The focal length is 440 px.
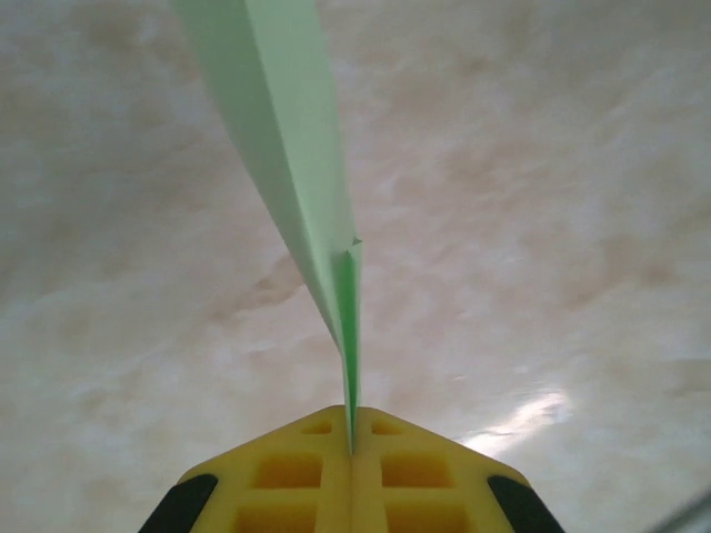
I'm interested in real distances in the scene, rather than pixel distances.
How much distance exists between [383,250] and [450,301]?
6.0 cm

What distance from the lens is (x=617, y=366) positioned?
0.319 metres

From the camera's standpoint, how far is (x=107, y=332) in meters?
0.283

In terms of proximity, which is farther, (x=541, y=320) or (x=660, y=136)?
(x=660, y=136)

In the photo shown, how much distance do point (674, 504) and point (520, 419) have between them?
0.130 m

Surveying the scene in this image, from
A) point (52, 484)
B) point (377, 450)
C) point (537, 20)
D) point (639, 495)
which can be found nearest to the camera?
point (377, 450)

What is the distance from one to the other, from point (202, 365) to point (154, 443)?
2.23 inches

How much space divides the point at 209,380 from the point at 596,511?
0.931 ft

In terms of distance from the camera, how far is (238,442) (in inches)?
11.19

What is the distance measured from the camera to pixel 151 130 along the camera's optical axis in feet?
0.991

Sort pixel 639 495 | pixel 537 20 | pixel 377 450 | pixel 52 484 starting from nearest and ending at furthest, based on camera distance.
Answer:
1. pixel 377 450
2. pixel 52 484
3. pixel 639 495
4. pixel 537 20

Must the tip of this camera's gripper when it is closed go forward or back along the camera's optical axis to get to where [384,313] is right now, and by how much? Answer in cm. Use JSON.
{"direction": "forward", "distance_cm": 21.1}

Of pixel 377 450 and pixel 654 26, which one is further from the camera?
pixel 654 26

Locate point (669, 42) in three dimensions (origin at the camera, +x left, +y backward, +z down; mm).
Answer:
(-265, -357, -188)

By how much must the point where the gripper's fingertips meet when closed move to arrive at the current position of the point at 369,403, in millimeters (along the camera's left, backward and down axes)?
(-14, -203, 56)

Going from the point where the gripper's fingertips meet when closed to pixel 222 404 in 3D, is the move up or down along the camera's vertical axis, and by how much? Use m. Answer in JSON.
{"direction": "down", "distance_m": 0.054}

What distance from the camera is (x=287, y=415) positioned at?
0.290m

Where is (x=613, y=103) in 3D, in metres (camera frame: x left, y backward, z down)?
(-0.212, -0.345, -0.133)

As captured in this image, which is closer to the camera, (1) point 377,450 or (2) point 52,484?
(1) point 377,450

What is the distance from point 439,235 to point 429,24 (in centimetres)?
16.6

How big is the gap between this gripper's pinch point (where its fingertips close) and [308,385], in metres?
0.206

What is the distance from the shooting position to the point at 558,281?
32.2cm

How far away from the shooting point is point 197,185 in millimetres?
301

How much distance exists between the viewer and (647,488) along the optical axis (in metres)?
0.310

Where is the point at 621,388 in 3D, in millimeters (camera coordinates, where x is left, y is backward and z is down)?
(-201, -318, 87)

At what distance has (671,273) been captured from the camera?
1.092 ft
